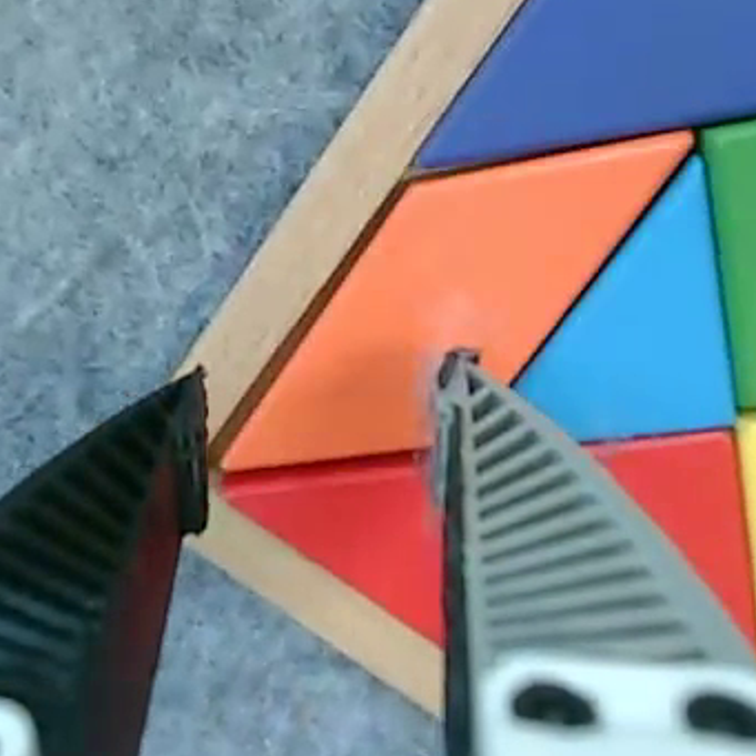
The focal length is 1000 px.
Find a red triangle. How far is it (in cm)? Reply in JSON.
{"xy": [362, 519], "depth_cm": 13.7}
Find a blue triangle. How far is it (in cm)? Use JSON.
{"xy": [692, 5], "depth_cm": 11.7}
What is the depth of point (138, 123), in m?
0.14
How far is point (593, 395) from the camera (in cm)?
12.8
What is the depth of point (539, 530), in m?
0.10
